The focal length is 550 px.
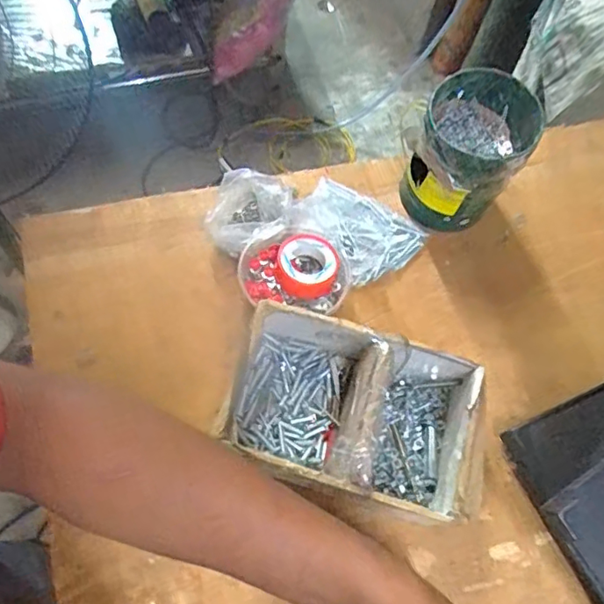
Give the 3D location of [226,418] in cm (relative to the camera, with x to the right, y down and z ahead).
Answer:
(-6.5, 10.1, 46.3)

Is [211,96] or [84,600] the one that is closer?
[84,600]

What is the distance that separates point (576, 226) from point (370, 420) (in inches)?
15.54

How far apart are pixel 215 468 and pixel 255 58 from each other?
145.5cm

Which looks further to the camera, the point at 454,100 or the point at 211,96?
the point at 211,96

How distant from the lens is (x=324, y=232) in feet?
2.03

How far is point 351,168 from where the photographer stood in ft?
2.25

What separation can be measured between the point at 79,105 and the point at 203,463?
62.21 inches

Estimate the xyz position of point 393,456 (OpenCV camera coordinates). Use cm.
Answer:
(8.8, 15.0, 52.8)

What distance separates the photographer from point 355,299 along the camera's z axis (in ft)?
2.02

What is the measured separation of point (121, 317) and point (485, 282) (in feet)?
1.33

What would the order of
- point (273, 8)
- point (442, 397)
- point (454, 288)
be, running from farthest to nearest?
point (273, 8)
point (454, 288)
point (442, 397)

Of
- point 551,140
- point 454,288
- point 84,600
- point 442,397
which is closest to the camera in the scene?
point 84,600

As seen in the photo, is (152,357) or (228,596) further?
(152,357)

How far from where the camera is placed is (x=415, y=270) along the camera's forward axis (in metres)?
0.63

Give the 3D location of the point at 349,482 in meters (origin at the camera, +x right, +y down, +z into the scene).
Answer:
(0.039, 0.151, 0.448)

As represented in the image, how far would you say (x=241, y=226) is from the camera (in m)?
0.60

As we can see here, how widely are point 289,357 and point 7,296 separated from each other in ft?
3.85

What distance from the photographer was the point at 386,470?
0.52m

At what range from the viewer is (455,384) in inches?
21.24

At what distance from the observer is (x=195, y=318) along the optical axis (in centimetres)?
58.8

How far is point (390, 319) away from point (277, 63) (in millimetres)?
1179

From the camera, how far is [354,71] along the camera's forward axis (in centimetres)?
192.7
